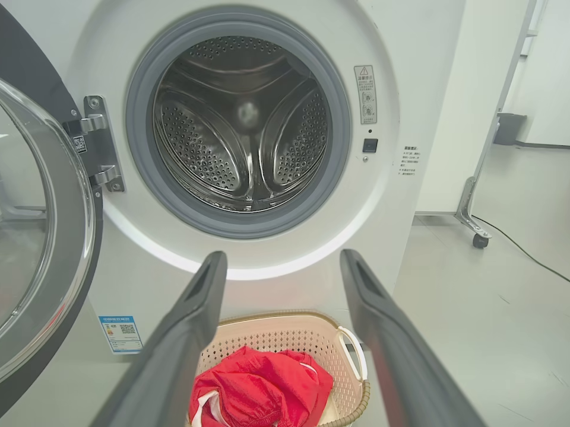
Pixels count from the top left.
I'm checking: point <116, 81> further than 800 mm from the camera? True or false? False.
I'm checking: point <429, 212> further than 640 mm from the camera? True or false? True.
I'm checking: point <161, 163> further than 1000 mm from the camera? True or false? False.
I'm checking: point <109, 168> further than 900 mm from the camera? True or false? False.
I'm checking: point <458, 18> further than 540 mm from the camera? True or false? False.
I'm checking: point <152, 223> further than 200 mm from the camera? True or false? True.
